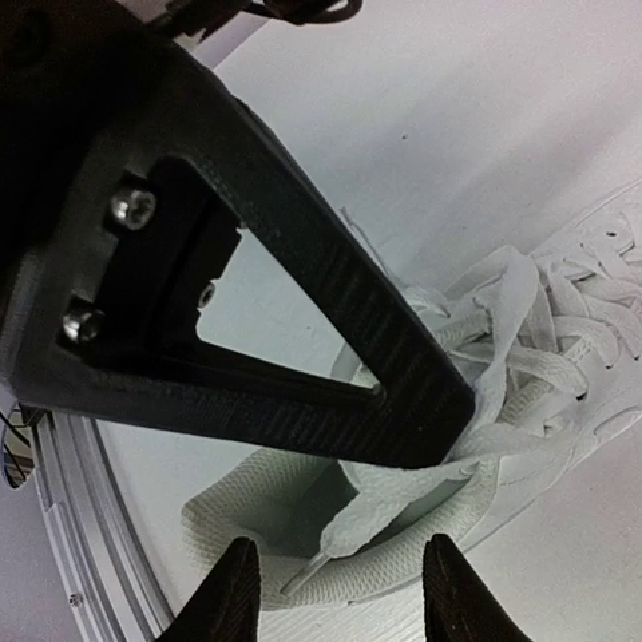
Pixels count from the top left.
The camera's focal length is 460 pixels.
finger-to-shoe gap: 3.1 inches
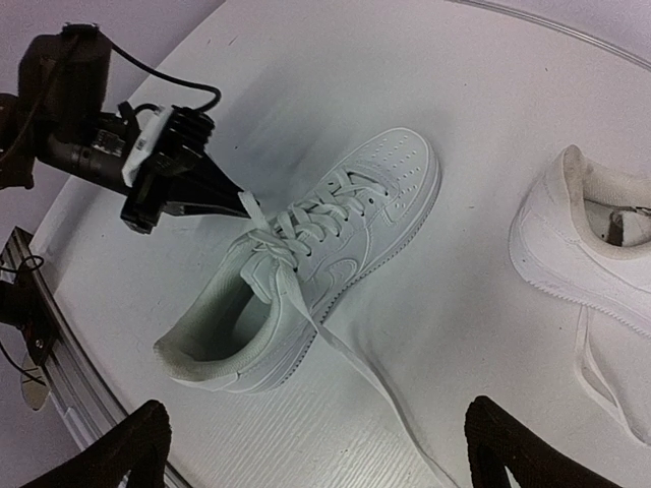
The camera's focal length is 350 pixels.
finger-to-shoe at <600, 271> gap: 8.0 inches
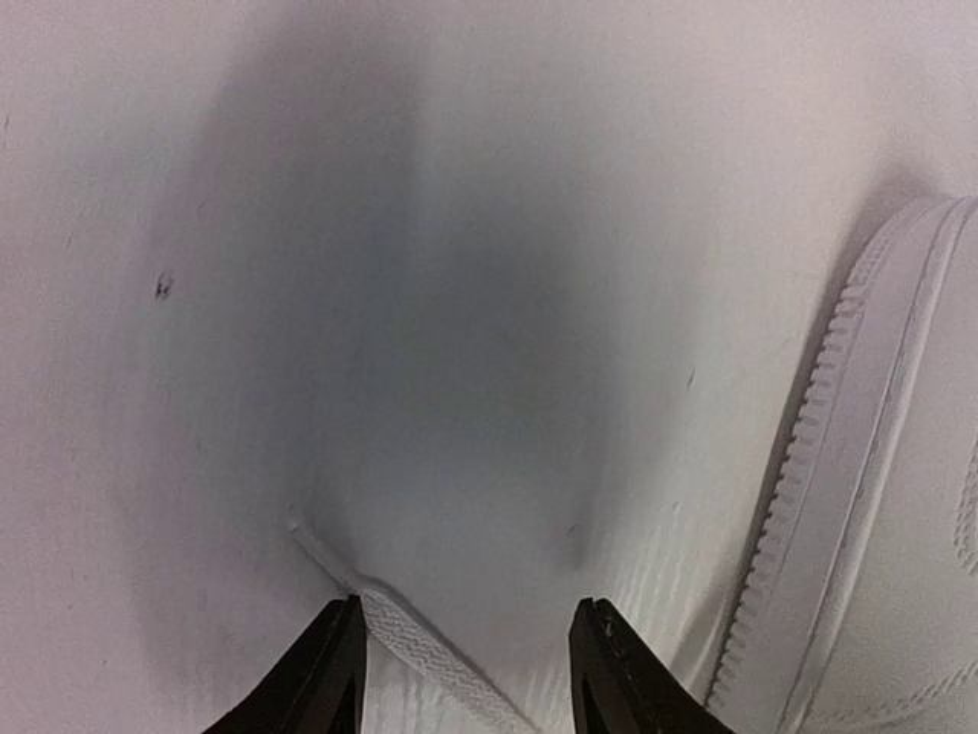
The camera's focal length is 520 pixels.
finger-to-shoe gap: 3.2 inches
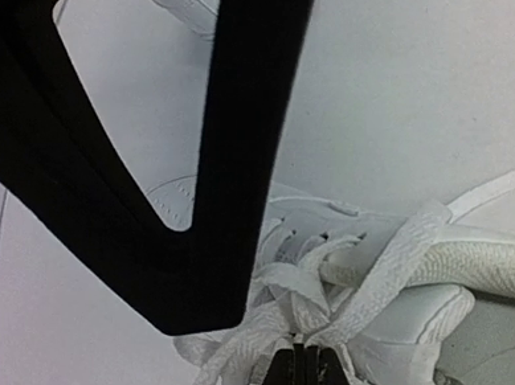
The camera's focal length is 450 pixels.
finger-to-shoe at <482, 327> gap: 3.7 inches
